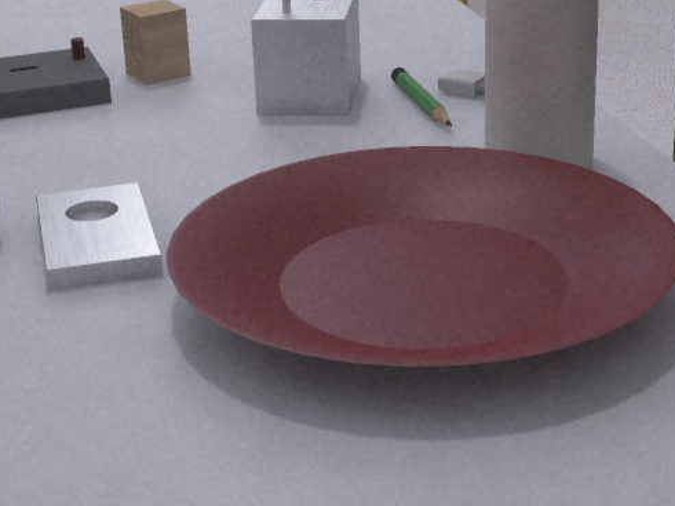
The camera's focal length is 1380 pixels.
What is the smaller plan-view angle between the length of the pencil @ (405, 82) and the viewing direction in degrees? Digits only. 14
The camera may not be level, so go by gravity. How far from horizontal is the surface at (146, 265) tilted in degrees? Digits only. 89
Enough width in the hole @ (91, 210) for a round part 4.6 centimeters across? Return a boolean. False
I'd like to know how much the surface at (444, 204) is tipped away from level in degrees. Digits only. 22
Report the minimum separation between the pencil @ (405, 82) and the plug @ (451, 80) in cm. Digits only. 1.0
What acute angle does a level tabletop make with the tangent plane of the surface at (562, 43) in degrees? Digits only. 90
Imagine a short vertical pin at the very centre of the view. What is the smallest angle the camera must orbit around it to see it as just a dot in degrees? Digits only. 65
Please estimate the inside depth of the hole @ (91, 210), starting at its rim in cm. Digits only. 0.5
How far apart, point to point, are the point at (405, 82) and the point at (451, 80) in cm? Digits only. 2.5
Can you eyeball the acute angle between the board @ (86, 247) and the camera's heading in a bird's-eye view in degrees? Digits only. 13
